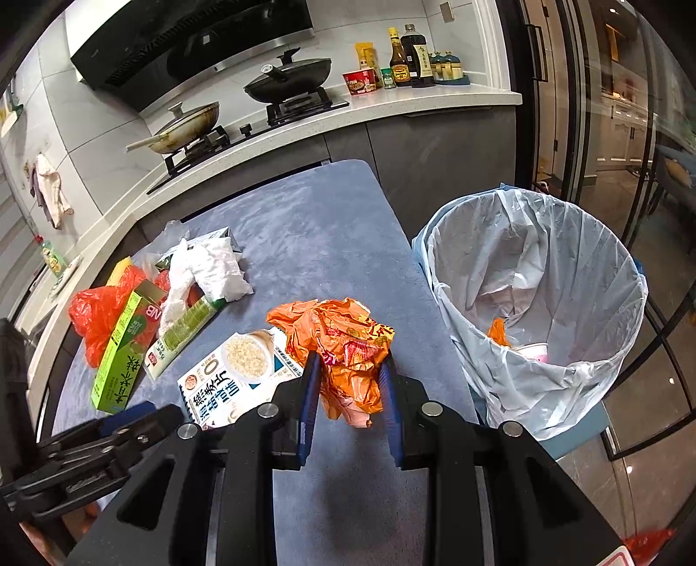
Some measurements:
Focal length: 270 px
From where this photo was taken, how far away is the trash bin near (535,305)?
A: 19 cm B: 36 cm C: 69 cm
B: 36 cm
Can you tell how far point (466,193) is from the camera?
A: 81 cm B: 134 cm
A: 81 cm
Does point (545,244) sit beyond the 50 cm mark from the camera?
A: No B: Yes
A: No
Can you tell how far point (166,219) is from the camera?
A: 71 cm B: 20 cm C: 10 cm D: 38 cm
A: 71 cm
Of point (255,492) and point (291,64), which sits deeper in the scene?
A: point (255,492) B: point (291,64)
B: point (291,64)
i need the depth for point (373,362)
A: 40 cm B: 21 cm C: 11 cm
C: 11 cm
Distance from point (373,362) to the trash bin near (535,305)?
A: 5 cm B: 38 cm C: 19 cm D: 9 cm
B: 38 cm
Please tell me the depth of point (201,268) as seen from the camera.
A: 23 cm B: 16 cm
A: 23 cm
